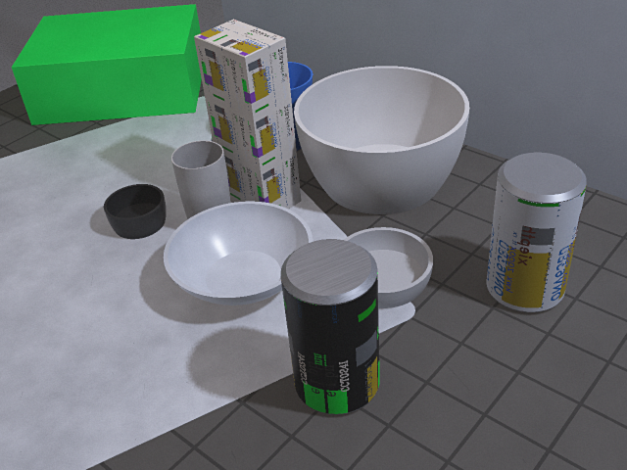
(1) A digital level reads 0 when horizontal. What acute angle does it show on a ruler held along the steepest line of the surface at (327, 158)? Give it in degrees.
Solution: 85 degrees.
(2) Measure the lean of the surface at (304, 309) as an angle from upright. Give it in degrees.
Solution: 0 degrees.
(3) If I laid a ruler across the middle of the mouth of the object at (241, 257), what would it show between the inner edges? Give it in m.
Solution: 0.12 m.
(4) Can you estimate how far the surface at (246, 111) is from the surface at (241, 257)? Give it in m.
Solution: 0.14 m.
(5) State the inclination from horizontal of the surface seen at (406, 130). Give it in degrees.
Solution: 67 degrees.
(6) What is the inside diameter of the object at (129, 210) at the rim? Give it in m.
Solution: 0.05 m.
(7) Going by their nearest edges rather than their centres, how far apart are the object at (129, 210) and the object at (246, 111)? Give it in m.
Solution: 0.06 m.
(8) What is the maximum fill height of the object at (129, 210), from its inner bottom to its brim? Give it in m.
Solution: 0.02 m.
